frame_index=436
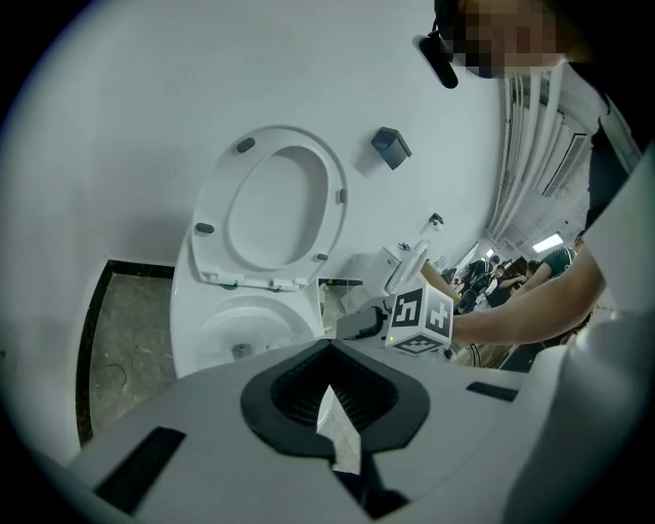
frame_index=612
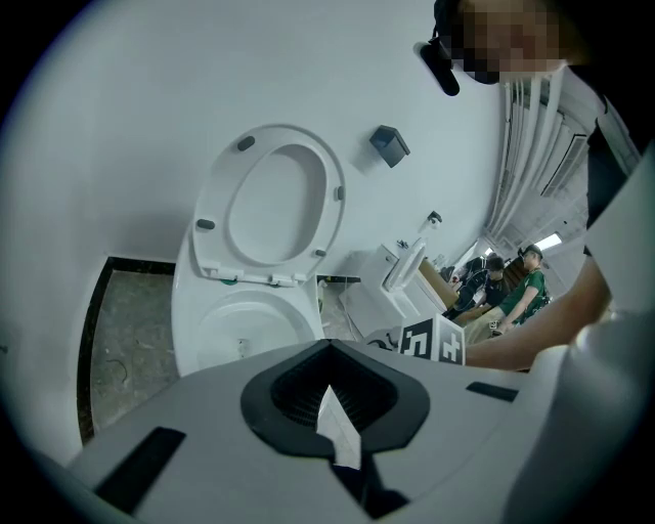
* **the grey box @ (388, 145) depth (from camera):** 574 millimeters
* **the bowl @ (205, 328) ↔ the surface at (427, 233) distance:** 2017 millimeters
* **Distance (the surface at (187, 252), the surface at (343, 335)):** 1050 millimeters
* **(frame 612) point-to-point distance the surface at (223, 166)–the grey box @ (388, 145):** 675 millimeters
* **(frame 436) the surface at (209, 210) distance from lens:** 264 millimeters
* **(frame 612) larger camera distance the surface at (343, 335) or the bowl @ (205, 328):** the surface at (343, 335)
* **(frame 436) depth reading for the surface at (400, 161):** 644 millimeters
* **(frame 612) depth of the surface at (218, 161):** 235 millimeters
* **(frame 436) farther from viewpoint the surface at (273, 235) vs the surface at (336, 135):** the surface at (336, 135)
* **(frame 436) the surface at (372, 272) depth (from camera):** 1104 millimeters
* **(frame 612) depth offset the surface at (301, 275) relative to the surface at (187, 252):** 216 millimeters
